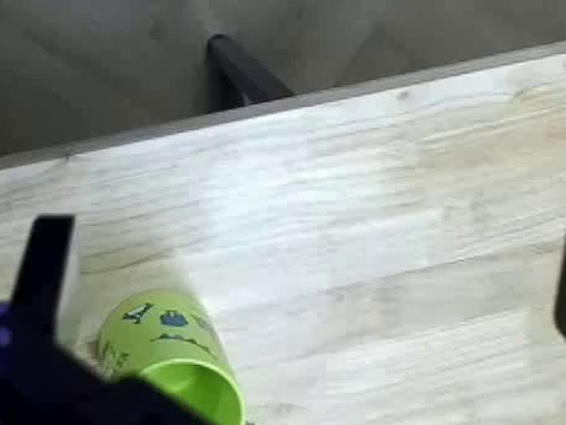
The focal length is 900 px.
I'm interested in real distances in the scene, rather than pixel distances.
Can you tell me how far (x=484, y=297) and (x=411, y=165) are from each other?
125 mm

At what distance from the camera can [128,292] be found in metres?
0.624

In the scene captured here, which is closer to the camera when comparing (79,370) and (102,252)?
(79,370)

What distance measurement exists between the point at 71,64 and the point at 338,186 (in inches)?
28.02

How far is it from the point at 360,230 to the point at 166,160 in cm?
15.0

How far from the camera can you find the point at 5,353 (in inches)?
4.33

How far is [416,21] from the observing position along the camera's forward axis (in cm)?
135.1

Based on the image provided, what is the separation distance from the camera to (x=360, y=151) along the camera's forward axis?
24.87 inches

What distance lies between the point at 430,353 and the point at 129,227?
0.829 ft

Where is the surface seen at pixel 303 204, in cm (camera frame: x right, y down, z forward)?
(1.3, -0.6, 63.5)

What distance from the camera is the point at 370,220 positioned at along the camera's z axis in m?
0.653

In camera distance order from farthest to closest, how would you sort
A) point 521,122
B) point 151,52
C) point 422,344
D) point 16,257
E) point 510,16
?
1. point 510,16
2. point 151,52
3. point 422,344
4. point 521,122
5. point 16,257

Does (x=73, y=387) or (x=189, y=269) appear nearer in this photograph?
(x=73, y=387)

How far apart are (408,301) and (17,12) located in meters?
0.758

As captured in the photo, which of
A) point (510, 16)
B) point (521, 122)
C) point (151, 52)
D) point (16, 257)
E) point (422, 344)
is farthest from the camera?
point (510, 16)

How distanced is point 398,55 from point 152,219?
2.730ft

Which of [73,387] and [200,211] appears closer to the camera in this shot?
[73,387]

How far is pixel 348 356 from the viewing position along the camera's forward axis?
69.0 cm

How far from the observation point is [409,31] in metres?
1.354

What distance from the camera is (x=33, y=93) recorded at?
1.235 metres

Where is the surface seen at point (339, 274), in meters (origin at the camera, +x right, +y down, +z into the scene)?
(0.038, 0.044, 0.662)

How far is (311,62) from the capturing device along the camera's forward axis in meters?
1.330

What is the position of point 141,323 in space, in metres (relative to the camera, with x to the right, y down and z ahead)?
(-0.092, 0.072, 0.585)
